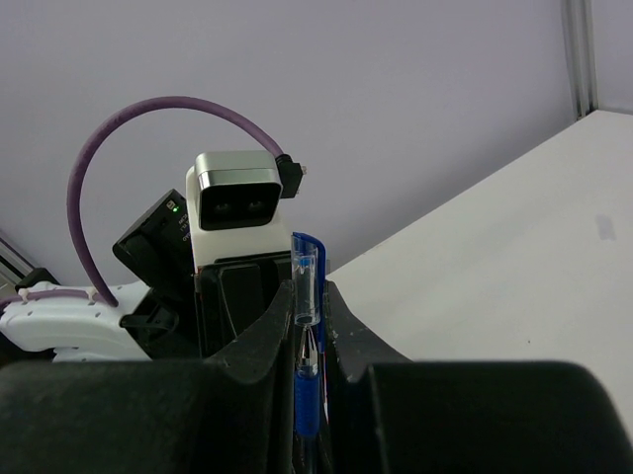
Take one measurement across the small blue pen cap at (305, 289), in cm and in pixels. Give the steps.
Actual size ~ 3.1 cm
Endpoints: (304, 239), (307, 324)
Apparent size = sqrt((307 - 304)**2 + (324 - 239)**2) = 85 px
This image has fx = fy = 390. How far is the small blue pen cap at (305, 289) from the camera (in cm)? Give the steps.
Depth = focal length * actual size / apparent size = 390 * 3.1 / 85 = 14.2 cm
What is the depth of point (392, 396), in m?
0.036
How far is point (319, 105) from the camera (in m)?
0.633
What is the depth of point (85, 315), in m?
0.355
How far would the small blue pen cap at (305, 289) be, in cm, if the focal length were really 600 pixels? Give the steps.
Depth = focal length * actual size / apparent size = 600 * 3.1 / 85 = 21.9 cm
